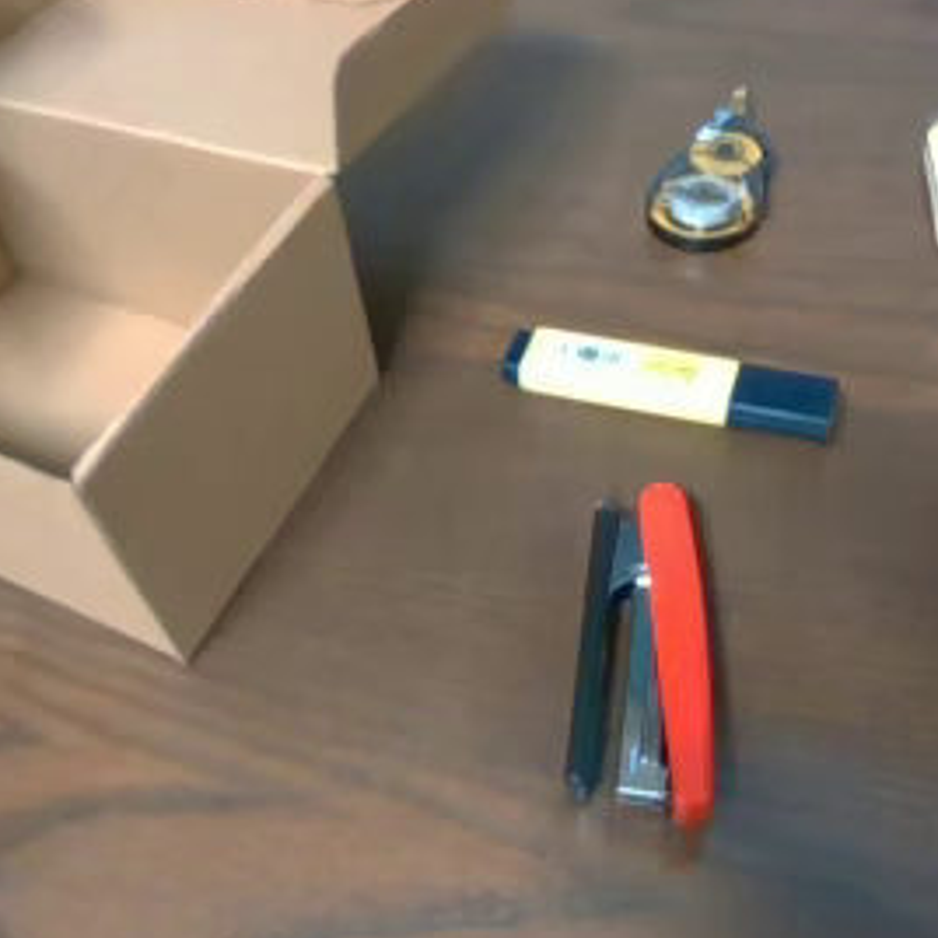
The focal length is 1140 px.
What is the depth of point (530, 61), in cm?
55.4
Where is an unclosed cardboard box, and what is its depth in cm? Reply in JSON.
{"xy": [61, 383], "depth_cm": 46.2}
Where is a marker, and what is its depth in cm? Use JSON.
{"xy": [712, 390], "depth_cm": 38.9}
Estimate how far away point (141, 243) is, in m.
0.44
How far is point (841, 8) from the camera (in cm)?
54.1
